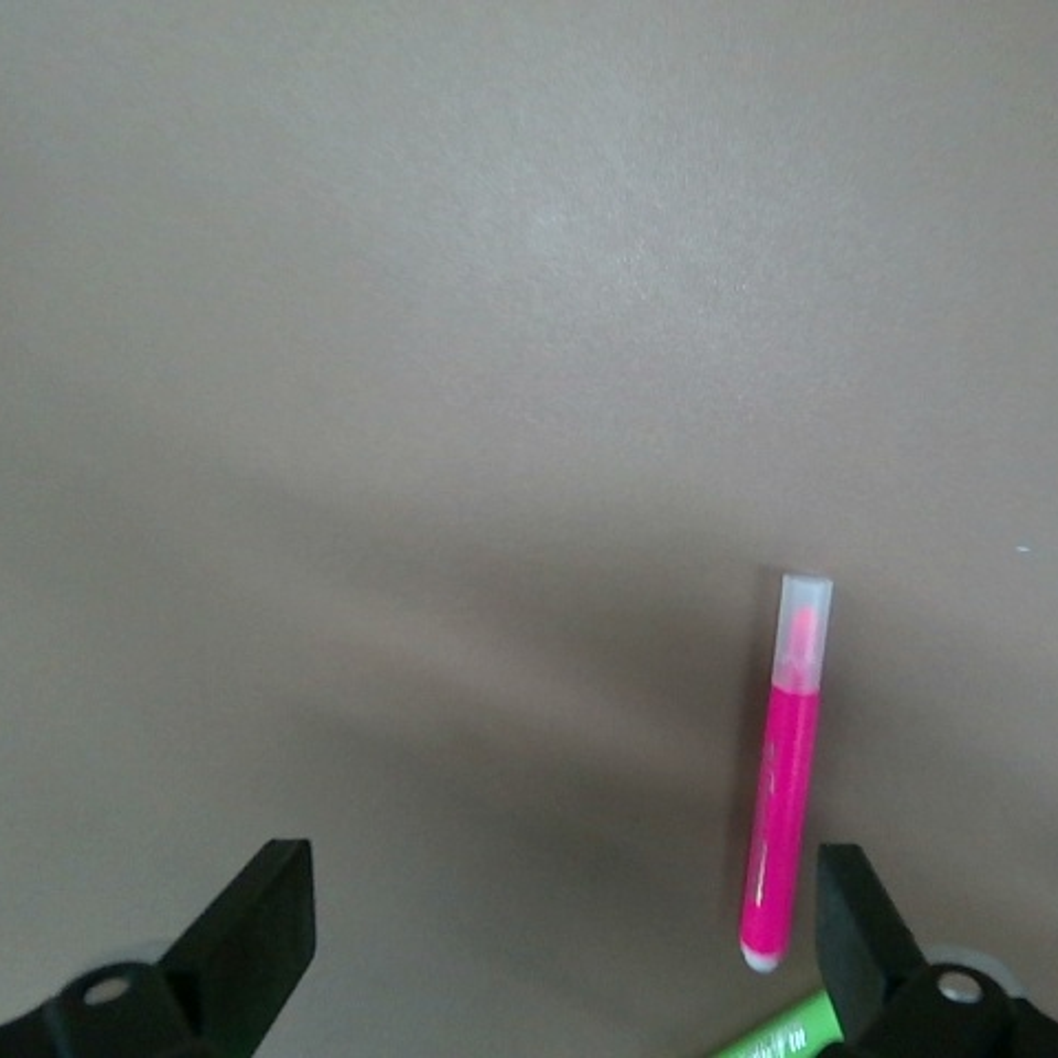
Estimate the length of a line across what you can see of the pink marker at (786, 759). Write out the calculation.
True size ≈ 13.3 cm
Endpoints: (760, 971), (809, 579)
Size in the image = √((809 - 760)² + (971 - 579)²) = 395 px
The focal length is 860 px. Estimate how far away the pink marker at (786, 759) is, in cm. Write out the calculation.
Distance from the camera = focal length × true size / size in the image = 860 × 13.3 / 395 = 29.0 cm
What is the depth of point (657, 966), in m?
0.289
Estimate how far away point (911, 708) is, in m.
0.270
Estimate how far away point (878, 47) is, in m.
0.242
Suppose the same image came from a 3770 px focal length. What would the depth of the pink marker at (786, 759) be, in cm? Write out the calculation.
Distance from the camera = focal length × true size / size in the image = 3770 × 13.3 / 395 = 126.9 cm
